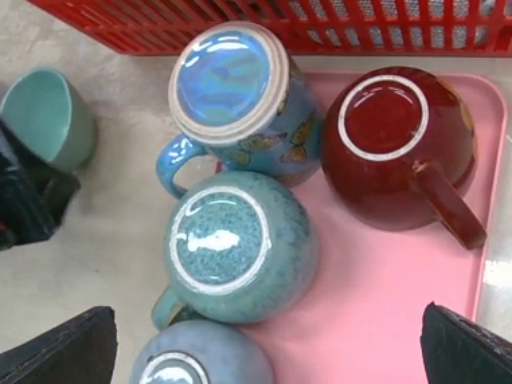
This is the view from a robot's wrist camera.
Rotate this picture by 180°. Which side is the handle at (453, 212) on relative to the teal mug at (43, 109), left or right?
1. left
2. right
1.
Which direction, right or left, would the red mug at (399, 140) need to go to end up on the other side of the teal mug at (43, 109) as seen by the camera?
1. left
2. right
1.
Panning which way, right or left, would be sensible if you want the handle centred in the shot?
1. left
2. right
2.
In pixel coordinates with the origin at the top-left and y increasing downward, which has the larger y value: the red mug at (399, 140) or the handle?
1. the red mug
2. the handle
2.
